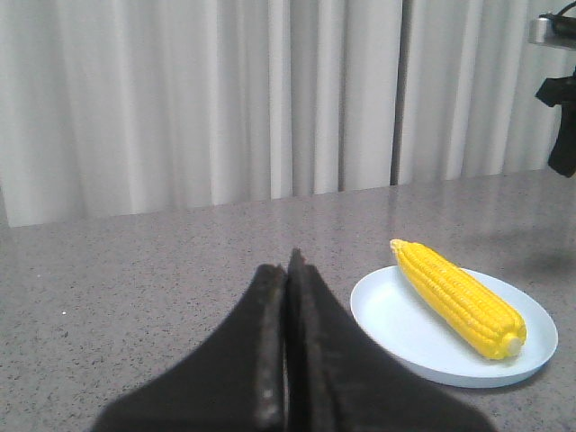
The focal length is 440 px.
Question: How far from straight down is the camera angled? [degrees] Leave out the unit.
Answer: 69

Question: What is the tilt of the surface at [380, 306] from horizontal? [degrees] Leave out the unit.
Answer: 9

